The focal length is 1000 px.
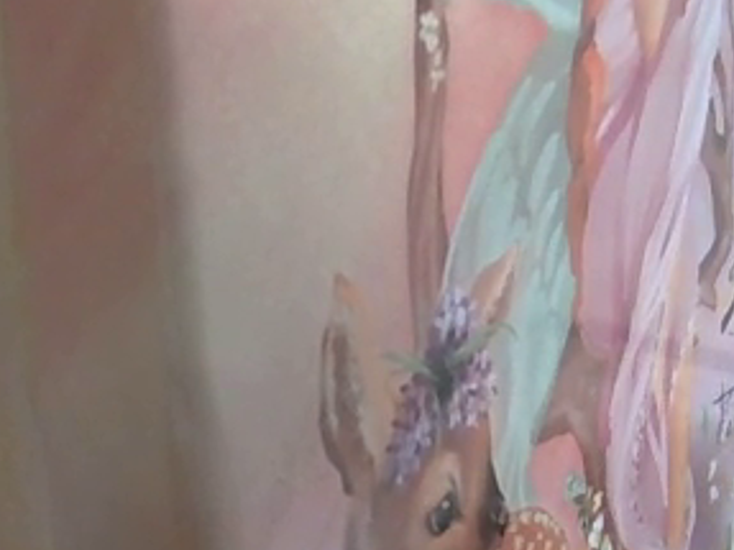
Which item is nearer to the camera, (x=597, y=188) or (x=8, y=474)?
(x=8, y=474)

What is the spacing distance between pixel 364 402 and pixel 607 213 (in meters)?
0.043

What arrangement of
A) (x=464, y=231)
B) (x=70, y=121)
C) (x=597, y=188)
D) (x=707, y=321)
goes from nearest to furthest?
(x=70, y=121), (x=464, y=231), (x=597, y=188), (x=707, y=321)

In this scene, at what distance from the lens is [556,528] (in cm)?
9.9

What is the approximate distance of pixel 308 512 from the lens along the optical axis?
0.066 meters

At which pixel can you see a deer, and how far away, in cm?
(418, 497), 7.7 cm

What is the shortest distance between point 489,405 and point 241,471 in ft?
0.101

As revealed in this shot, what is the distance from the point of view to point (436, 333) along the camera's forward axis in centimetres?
7.8

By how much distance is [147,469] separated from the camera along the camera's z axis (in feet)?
0.195

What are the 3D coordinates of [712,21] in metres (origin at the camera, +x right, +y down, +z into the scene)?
(0.038, -0.028, 0.123)

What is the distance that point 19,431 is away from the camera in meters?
0.063

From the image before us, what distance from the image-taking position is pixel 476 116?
3.18 inches

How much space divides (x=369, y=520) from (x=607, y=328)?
1.69 inches

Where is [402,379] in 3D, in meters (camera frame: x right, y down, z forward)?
(0.002, 0.008, 0.075)

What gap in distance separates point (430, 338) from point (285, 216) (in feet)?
0.064

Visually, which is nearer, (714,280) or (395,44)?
(395,44)

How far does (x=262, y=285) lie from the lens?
0.202 ft

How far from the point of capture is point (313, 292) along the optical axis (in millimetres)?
66
